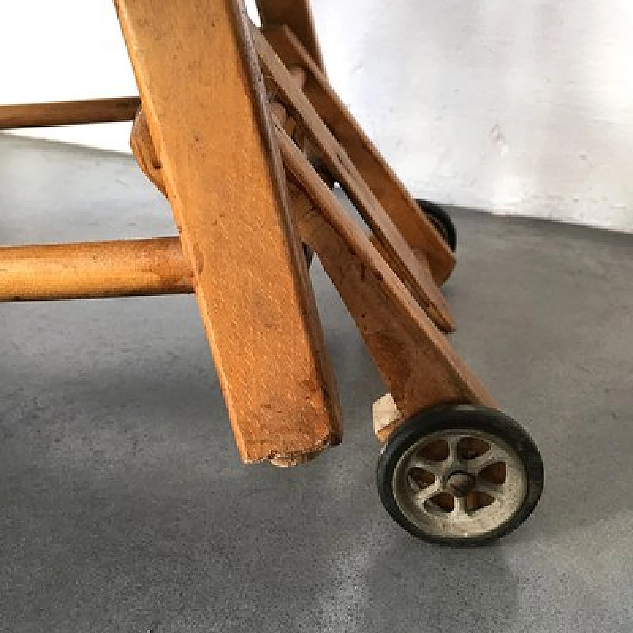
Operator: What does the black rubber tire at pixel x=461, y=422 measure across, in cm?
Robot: Best guess: 5.8 centimeters.
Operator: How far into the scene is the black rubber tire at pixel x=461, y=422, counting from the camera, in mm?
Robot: Somewhere near 443 millimeters.
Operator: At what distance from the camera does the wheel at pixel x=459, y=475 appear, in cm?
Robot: Around 46.2 centimeters.
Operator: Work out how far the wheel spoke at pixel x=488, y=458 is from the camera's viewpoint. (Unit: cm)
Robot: The camera is 45.3 centimeters from the wheel spoke at pixel x=488, y=458.
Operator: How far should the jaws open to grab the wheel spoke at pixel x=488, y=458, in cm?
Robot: Around 0.5 centimeters across.
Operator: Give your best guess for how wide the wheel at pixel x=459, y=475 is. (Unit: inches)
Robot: The wheel at pixel x=459, y=475: about 2.3 inches.
